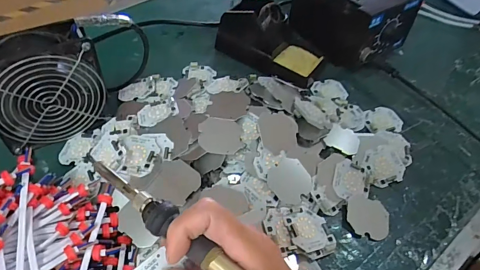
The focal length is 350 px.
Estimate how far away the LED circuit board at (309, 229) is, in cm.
36.0
